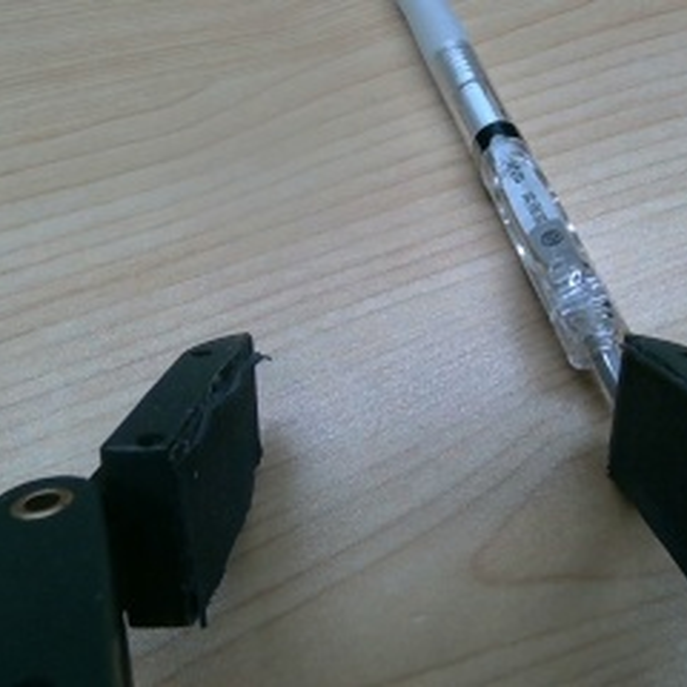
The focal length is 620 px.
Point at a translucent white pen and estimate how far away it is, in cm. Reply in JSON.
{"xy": [571, 290], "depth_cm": 10.6}
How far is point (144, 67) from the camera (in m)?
0.159
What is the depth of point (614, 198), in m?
0.135
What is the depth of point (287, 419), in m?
0.110
